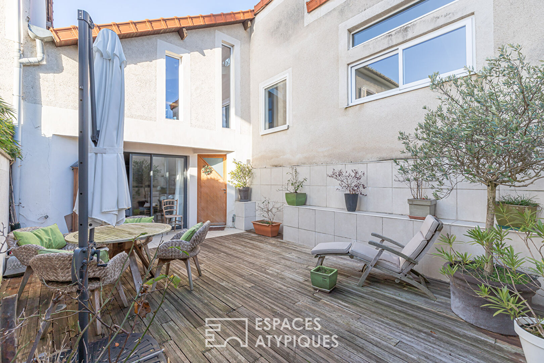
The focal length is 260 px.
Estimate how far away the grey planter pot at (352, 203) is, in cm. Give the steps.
Edges: (351, 193), (351, 211)
Real size ≈ 32.8 cm
Size in the image = 211 - 193 = 18 px
Depth = focal length × real size / size in the image = 260 × 32.8 / 18 = 473.8 cm
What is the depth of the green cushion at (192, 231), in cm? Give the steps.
Edges: (200, 222), (184, 240)
Real size ≈ 30.4 cm
Size in the image = √((200 - 184)² + (240 - 222)²) = 24 px
Depth = focal length × real size / size in the image = 260 × 30.4 / 24 = 329.3 cm
